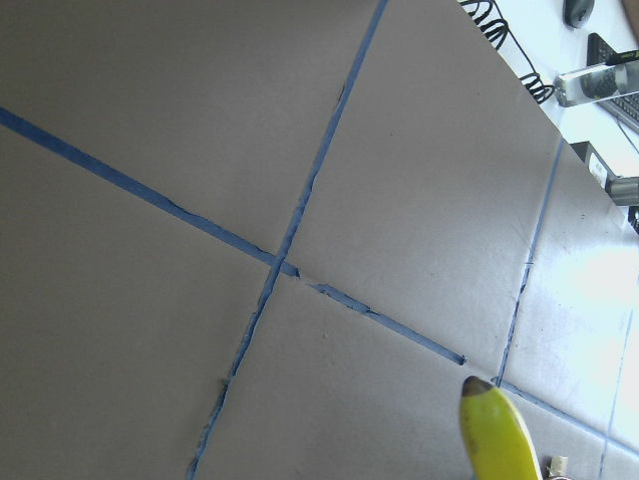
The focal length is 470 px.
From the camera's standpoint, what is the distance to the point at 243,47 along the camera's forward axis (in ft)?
1.308

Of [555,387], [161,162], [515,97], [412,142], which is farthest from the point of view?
[555,387]

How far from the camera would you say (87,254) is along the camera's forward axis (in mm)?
323

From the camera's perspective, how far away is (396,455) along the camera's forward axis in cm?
50.9

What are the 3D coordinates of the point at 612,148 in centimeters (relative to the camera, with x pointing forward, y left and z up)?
(111.3, -70.0, 22.0)

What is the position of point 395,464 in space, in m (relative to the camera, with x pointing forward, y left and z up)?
(0.507, -0.083, -0.245)

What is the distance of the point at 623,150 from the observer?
1156 millimetres

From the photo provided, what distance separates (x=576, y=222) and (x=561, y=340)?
0.646 feet

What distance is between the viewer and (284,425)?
0.420 meters

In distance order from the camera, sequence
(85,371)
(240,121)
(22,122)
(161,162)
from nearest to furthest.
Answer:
1. (22,122)
2. (85,371)
3. (161,162)
4. (240,121)

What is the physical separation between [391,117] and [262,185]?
18.3 cm

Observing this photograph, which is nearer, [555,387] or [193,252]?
[193,252]

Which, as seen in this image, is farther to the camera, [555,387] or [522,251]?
[555,387]

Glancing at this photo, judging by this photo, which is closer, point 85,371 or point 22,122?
point 22,122

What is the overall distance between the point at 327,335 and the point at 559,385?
1.600ft

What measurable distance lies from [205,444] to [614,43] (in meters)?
1.261

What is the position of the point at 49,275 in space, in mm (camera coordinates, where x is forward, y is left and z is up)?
(309, 179, -24)

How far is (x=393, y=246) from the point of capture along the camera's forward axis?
50.8 cm

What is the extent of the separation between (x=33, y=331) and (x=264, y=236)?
185 mm

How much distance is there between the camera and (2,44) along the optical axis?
294 millimetres

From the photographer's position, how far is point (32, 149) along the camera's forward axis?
30.4cm

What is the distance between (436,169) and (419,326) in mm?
186

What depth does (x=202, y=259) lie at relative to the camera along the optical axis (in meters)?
0.374
